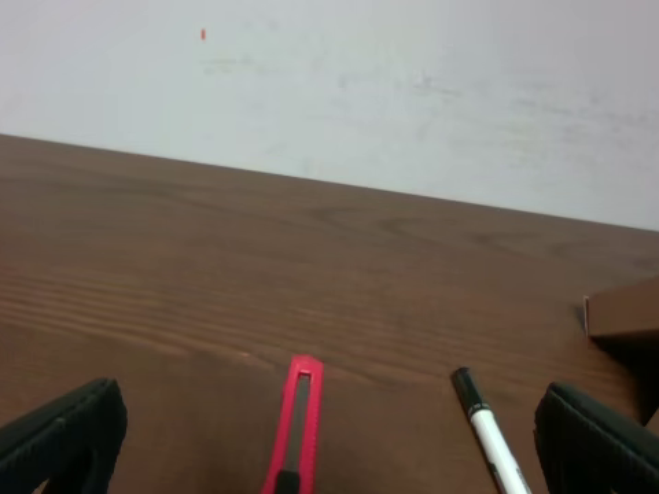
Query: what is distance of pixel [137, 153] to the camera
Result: Somewhere near 25.0 in.
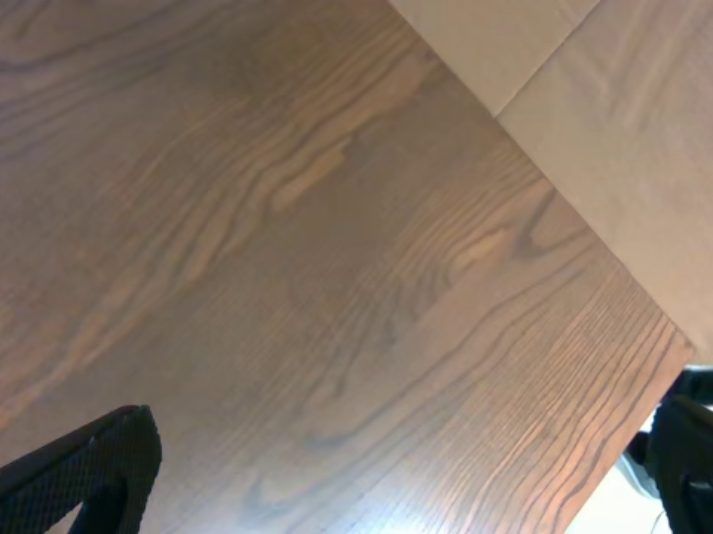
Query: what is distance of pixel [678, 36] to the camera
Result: Somewhere near 13.4 in.
